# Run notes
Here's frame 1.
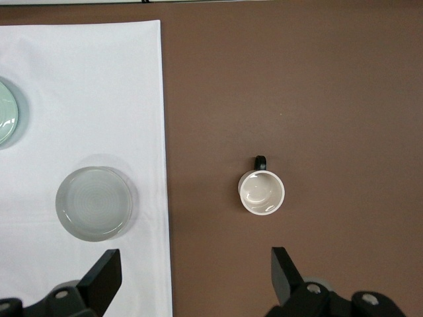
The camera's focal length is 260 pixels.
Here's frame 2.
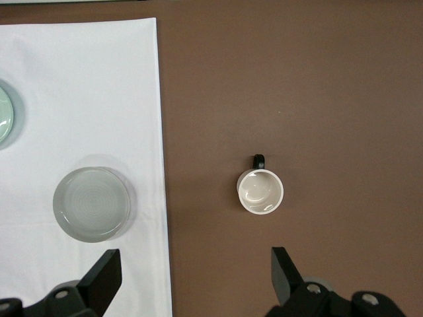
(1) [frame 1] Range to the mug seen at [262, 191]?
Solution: Approx. 24.4 inches
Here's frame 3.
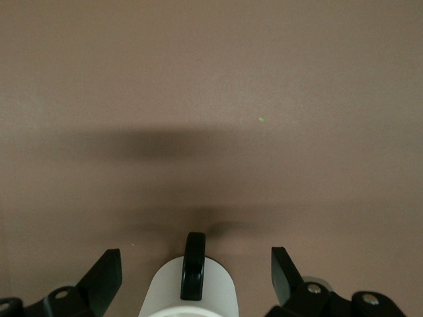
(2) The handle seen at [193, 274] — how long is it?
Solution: Approx. 2.1 inches
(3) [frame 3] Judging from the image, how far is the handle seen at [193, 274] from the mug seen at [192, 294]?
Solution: Approx. 0.6 inches
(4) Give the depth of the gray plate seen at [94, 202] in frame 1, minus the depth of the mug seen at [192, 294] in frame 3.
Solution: 17.3 inches
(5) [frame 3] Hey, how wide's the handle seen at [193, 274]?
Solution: Approx. 0.6 inches
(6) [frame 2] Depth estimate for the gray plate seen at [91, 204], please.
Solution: Approx. 24.5 inches
